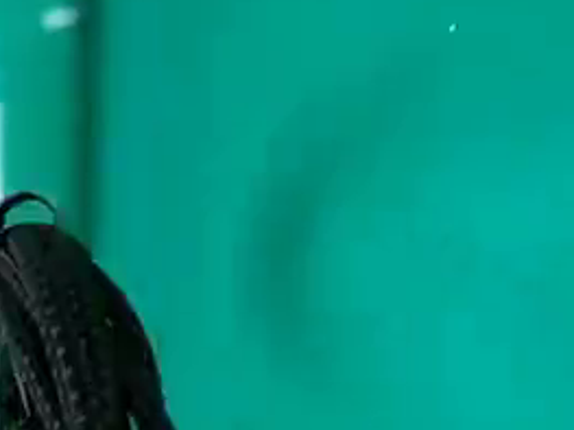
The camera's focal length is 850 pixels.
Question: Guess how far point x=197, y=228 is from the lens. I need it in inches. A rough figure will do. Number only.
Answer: 12

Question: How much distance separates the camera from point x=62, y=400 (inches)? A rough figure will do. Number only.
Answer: 5

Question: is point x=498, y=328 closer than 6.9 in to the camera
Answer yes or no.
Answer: No

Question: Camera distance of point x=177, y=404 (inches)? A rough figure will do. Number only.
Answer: 12

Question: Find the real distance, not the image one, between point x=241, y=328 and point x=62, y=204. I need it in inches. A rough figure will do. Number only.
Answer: 3

